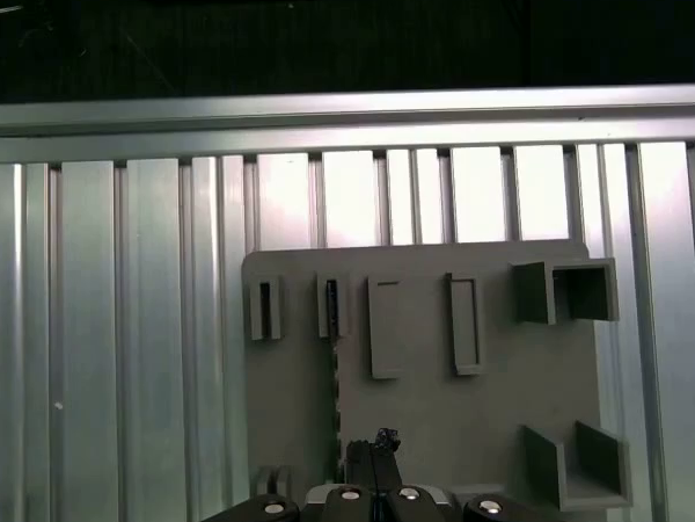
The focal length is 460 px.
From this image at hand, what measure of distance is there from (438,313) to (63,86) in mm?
1132

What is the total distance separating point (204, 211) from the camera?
276 mm

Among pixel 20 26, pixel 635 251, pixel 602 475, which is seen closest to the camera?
pixel 602 475

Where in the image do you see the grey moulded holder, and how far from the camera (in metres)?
[433, 436], 0.266 metres

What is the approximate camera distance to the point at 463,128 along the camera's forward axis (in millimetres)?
286

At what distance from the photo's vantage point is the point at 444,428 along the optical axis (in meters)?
0.267

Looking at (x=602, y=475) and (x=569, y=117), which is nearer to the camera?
(x=602, y=475)

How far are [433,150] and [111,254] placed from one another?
0.675ft

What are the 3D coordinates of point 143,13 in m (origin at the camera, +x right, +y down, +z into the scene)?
(-0.477, -0.577, 1.058)

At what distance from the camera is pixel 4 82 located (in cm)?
103.5

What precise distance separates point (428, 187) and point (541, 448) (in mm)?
161

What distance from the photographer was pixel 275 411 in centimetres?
26.4

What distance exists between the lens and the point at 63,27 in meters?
1.048

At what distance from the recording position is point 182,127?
280mm

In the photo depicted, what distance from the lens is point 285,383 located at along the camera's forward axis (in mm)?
265

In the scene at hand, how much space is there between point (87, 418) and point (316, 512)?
21.7 centimetres

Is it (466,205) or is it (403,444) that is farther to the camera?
(466,205)

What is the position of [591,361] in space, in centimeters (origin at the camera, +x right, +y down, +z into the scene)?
(14.5, 6.0, 27.2)
